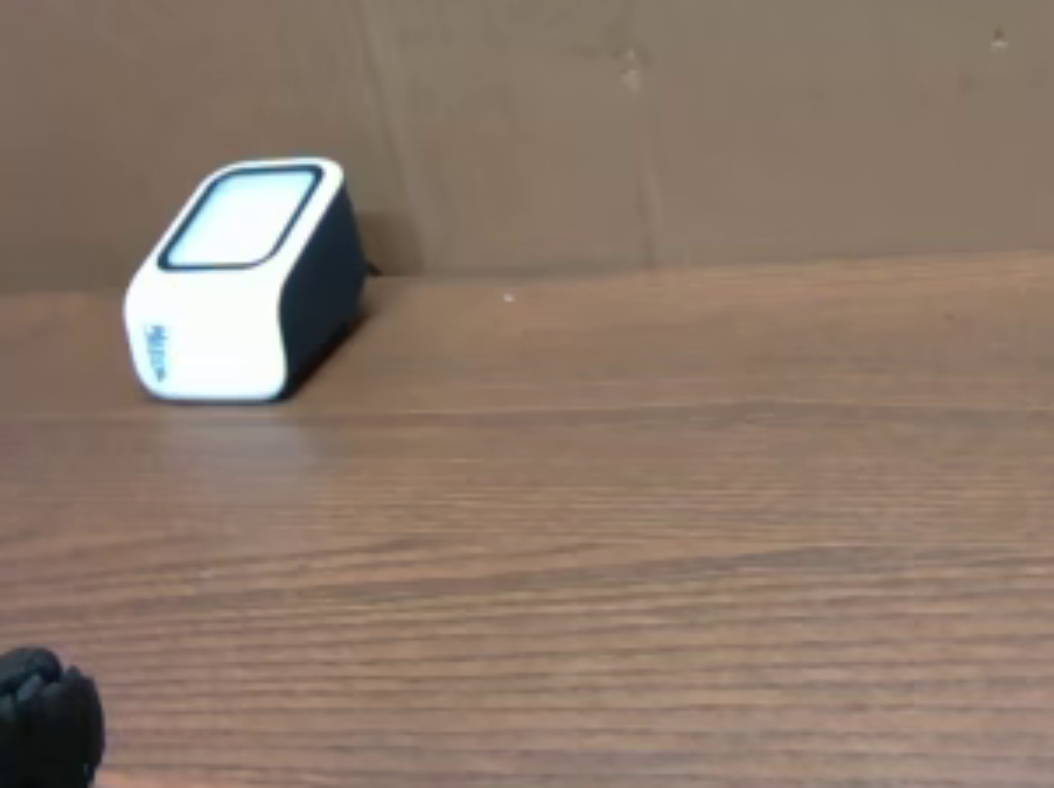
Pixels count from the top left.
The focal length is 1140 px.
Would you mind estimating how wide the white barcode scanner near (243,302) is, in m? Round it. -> 0.12 m, roughly.
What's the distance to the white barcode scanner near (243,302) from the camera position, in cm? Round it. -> Around 55 cm.
